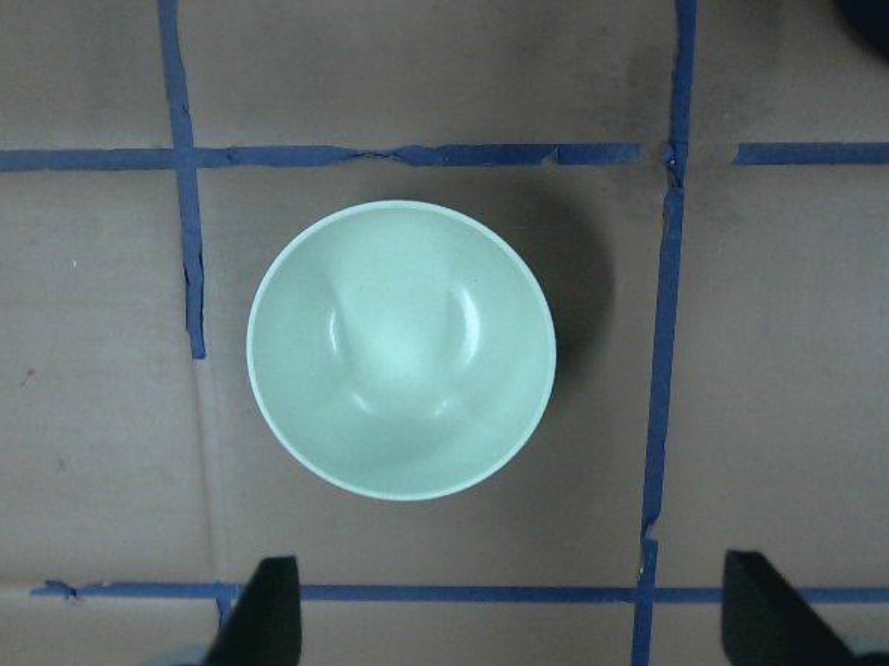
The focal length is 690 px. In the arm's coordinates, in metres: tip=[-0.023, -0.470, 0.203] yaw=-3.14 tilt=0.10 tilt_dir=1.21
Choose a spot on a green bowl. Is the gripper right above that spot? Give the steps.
Green bowl: at (401, 338)
Where the gripper would land: (495, 368)
Gap right in the picture ≈ -0.048 m
Gap up in the picture ≈ 0.012 m
Picture right, in the arm's axes = (cos(yaw), sin(yaw)) = (cos(-3.14), sin(-3.14)) = (-1.000, -0.002)
Picture up, in the arm's axes = (-sin(yaw), cos(yaw)) = (0.002, -1.000)
Move = gap right · picture right + gap up · picture up = -0.048 · (-1.000, -0.002) + 0.012 · (0.002, -1.000) = (0.048, -0.012) m
Target = tip + move = (-0.023, -0.470) + (0.048, -0.012) = (0.025, -0.482) m
Length of the move = √(0.048² + (-0.012)²) = 0.049 m
Lined up (within 0.02 m)? 0.049 ≥ 0.02, so no
